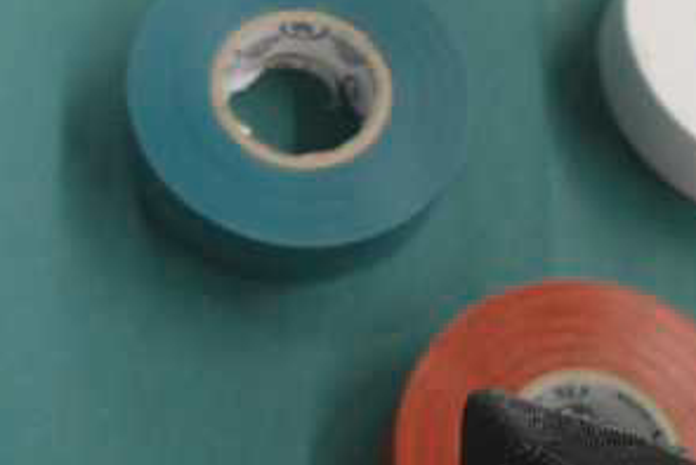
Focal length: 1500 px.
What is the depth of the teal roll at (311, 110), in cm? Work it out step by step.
True size ≈ 6.7 cm
Edges: (130, 110), (465, 110)
Size in the image = 465 - 130 = 335 px
Distance = focal length · true size / size in the image = 1500 · 6.7 / 335 = 30.0 cm
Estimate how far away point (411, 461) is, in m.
0.275
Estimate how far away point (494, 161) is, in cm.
31.8
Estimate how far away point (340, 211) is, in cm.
29.2
